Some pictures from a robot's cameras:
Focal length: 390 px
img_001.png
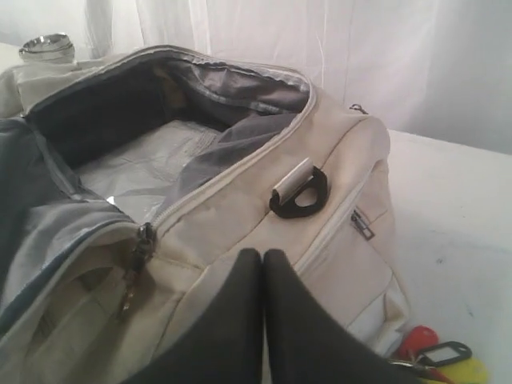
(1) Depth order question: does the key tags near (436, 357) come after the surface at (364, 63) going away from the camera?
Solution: no
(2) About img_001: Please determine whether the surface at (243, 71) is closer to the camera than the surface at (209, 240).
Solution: no
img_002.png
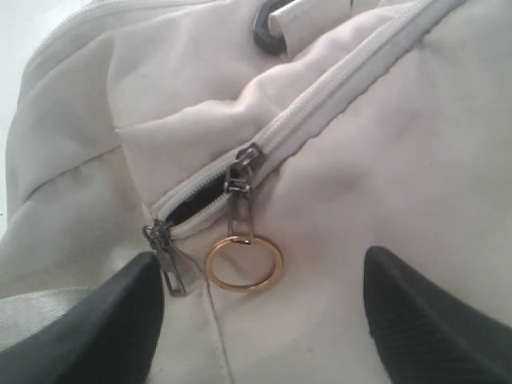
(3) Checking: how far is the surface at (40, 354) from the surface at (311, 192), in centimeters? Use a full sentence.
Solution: The Euclidean distance from the surface at (40, 354) to the surface at (311, 192) measures 10.4 cm.
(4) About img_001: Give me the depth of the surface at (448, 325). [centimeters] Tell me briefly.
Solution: The surface at (448, 325) sits 36.8 cm from the camera.
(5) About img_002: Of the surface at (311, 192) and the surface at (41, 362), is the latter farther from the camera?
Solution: no
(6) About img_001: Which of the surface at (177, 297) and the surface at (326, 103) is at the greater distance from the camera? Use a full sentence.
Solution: Between the surface at (177, 297) and the surface at (326, 103), the greater distance from the camera belongs to the surface at (326, 103).
